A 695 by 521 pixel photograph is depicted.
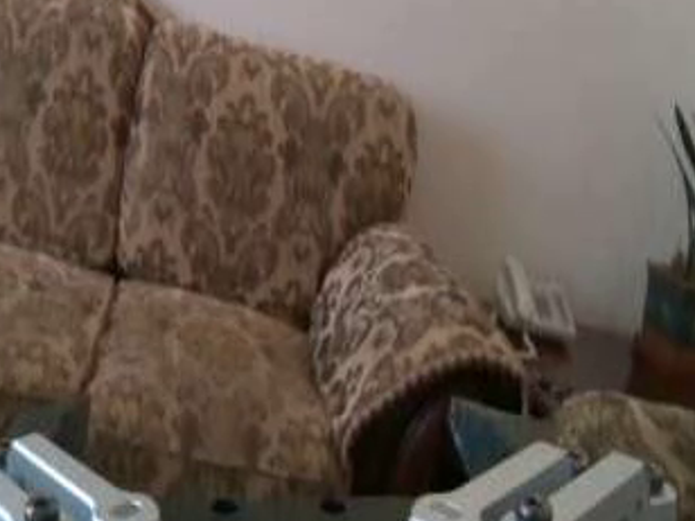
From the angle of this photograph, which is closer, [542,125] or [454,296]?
[454,296]

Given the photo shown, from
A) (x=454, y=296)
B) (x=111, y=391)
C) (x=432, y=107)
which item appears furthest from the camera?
(x=432, y=107)

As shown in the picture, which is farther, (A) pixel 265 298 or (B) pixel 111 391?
(A) pixel 265 298

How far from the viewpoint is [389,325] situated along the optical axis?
1.534m

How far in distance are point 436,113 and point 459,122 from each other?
0.075 meters

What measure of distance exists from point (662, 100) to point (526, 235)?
0.520 m

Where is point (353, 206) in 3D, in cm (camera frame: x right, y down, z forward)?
(0.9, -11.1, 197.8)

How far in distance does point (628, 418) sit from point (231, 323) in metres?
0.881

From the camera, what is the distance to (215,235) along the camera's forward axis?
6.201 ft

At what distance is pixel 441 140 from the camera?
2.340m

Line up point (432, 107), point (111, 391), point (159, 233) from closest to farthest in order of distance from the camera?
point (111, 391)
point (159, 233)
point (432, 107)

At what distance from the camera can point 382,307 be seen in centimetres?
161.0

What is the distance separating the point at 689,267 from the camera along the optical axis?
2341 millimetres

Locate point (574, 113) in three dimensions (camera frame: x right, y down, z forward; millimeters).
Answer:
(692, -349, 2406)

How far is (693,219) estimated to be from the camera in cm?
234.8

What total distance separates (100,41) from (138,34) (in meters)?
0.104

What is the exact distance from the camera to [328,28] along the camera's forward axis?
220.9cm

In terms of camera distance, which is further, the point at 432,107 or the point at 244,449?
the point at 432,107

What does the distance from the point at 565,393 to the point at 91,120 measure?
1.282 metres

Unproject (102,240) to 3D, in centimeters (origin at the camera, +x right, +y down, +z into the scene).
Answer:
(-63.7, -3.8, 185.0)

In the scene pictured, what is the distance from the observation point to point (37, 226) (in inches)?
70.74

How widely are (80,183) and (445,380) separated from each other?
1002mm

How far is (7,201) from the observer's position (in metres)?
1.778
